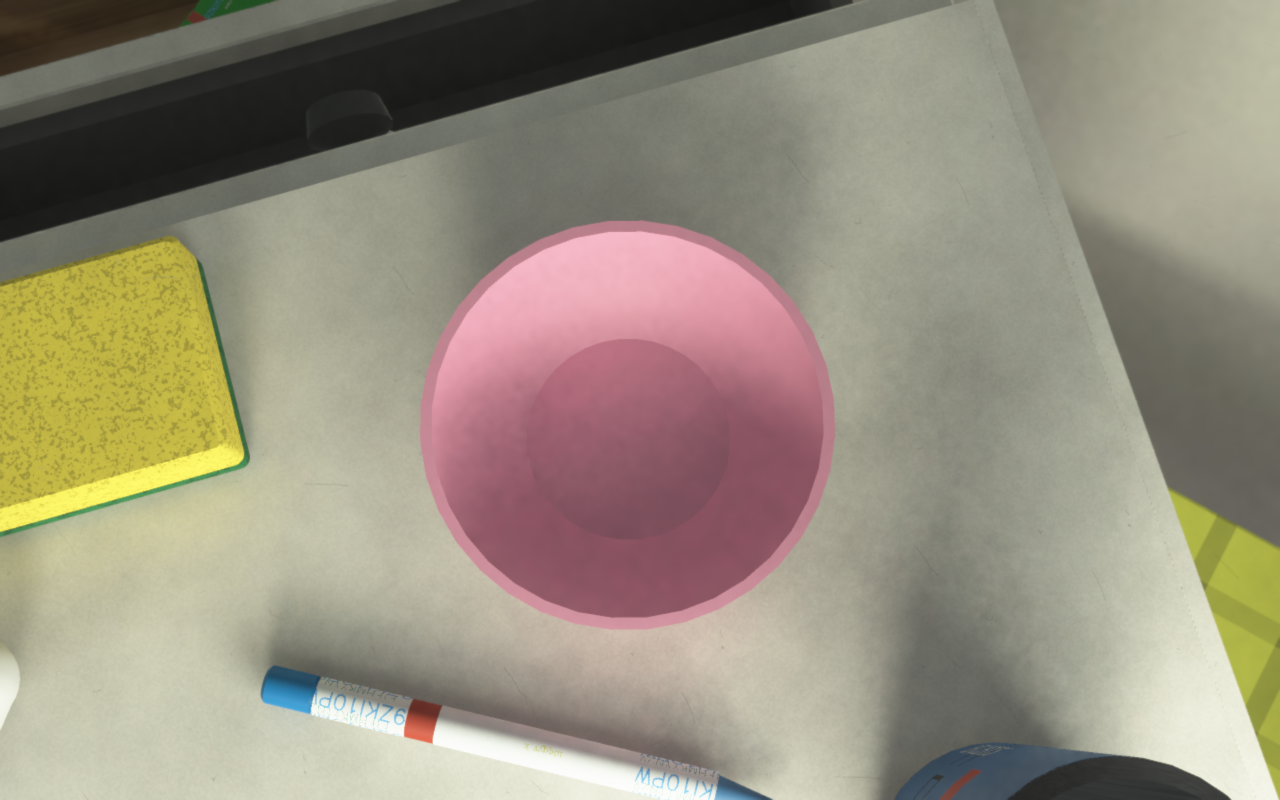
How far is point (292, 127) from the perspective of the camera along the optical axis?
64.1 cm

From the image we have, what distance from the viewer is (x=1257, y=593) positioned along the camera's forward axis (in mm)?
893

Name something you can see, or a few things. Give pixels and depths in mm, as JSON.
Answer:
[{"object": "bowl", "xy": [627, 425], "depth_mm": 448}]

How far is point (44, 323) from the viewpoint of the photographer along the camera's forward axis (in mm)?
431

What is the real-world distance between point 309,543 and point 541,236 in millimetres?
107

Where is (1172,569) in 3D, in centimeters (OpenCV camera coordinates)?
(14.5, 4.6, 44.4)

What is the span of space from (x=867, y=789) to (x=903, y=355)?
0.390 feet

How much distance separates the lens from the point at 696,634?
0.442 meters

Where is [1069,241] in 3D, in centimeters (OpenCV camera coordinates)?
(12.1, -4.5, 46.1)

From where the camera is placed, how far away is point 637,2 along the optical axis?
24.46 inches

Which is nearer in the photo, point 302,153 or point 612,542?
point 612,542

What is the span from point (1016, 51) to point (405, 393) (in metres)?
0.561

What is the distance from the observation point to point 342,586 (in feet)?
1.457

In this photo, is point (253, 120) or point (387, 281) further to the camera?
point (253, 120)

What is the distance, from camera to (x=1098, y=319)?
457mm

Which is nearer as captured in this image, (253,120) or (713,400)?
(713,400)

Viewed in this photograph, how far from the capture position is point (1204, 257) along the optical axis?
101.9 cm

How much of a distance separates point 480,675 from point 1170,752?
0.186 metres
